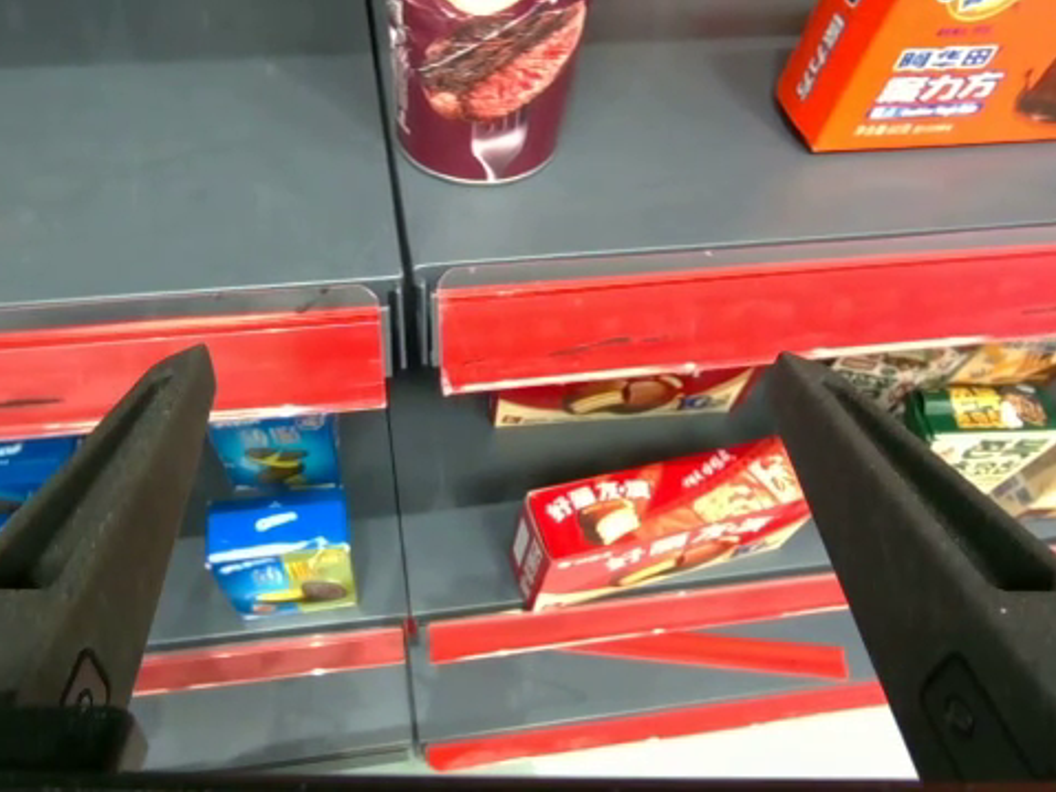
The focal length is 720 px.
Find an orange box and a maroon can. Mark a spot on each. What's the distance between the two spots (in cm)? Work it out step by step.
Orange box: pixel (955, 62), depth ≈ 25.1 cm
Maroon can: pixel (488, 78), depth ≈ 23.3 cm
Offset across the image ≈ 16.7 cm
Depth offset = 25.1 − 23.3 = 1.8 cm
Total distance = √(offset across the image² + depth offset²) = √(16.7² + 1.8²) = 16.8 cm
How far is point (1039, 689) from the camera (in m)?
0.066
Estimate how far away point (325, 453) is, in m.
0.545
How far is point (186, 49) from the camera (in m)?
0.336
